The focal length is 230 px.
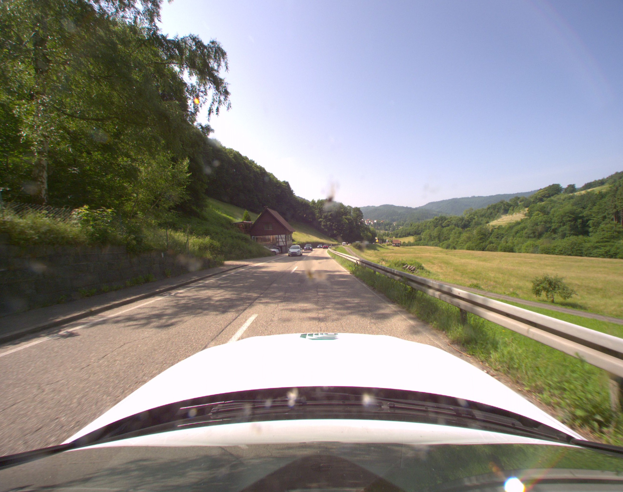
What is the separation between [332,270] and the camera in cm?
1402

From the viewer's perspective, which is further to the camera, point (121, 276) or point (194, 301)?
point (121, 276)

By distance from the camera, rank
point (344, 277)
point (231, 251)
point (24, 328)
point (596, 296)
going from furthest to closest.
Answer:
point (596, 296), point (231, 251), point (344, 277), point (24, 328)

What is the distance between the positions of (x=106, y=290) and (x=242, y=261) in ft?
44.8

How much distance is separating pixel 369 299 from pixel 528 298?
45790 mm

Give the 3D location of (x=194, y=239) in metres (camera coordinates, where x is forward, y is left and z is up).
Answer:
(20.97, 10.92, 0.42)

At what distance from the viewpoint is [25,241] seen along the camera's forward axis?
5595 mm

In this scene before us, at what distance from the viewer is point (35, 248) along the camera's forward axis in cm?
579

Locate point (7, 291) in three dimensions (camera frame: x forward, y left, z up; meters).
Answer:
(5.15, 6.80, -1.03)

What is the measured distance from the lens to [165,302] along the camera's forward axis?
6.55m

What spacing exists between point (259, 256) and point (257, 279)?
61.9ft

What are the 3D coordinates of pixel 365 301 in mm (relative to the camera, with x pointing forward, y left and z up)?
(6335, -1354, -1537)

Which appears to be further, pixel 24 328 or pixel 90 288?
pixel 90 288

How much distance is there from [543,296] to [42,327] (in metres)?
58.7

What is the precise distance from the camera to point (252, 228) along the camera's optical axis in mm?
43385

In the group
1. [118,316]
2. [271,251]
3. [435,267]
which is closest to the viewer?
[118,316]

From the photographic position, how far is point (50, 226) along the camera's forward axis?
631 cm

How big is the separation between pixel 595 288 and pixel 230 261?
61147 mm

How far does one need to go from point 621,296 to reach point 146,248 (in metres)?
62.6

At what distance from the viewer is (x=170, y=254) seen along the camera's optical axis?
36.9 ft

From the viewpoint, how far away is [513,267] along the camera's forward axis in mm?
65424

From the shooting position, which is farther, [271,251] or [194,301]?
[271,251]

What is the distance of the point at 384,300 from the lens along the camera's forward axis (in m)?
6.50
